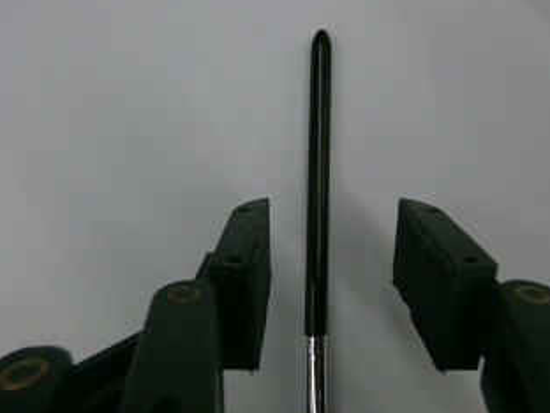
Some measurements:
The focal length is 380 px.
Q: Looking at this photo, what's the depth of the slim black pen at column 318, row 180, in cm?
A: about 12.7cm
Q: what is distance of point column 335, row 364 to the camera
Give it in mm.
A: about 123mm
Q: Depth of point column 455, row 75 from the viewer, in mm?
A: about 128mm
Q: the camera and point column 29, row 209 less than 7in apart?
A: yes
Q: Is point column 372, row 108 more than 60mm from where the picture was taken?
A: yes
